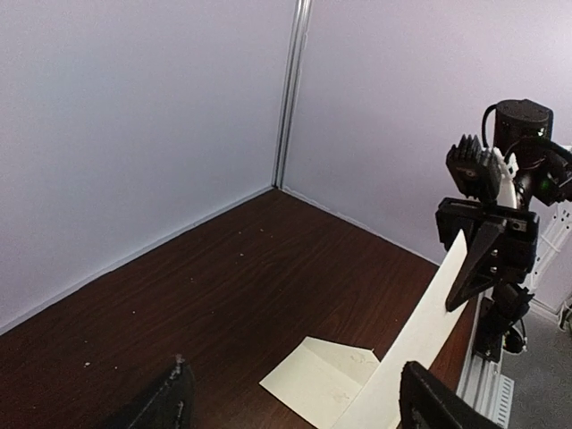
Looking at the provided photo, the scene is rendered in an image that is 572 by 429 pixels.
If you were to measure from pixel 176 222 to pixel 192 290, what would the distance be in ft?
0.745

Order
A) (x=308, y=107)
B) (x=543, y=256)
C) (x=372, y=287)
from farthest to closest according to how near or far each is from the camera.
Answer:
(x=308, y=107) → (x=372, y=287) → (x=543, y=256)

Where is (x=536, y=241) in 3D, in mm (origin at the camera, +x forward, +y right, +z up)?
(206, 214, -16)

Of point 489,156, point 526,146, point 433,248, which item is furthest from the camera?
point 433,248

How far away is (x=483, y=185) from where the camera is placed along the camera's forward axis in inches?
7.91

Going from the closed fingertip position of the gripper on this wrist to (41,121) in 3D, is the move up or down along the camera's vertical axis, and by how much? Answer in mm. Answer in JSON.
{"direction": "up", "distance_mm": 225}

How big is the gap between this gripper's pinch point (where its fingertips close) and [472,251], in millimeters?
195

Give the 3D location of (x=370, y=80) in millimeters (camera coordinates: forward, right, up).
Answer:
(739, 208, 388)

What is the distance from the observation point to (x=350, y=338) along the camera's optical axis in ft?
1.735

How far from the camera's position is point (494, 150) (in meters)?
0.180

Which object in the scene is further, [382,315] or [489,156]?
[382,315]

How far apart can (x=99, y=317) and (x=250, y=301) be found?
301 mm

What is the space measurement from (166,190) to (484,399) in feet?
2.669

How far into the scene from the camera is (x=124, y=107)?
49.2cm

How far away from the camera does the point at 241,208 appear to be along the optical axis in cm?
85.5

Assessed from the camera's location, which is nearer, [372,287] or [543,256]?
[543,256]

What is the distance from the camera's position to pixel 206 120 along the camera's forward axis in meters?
0.685

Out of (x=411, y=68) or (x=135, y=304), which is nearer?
(x=135, y=304)

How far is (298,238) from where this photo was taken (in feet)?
2.543

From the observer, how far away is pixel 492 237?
0.211 meters

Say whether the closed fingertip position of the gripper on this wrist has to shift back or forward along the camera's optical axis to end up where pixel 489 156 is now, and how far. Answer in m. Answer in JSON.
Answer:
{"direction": "forward", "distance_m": 0.086}

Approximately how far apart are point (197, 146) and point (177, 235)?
0.741 feet

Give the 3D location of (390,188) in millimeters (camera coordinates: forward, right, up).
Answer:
(824, 274, 101)

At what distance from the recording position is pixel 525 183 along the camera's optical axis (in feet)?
0.813

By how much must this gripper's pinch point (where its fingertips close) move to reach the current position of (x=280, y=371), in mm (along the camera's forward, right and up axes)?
(360, -23, -189)

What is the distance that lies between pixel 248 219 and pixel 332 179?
0.977 feet

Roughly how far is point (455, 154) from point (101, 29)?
56.7 centimetres
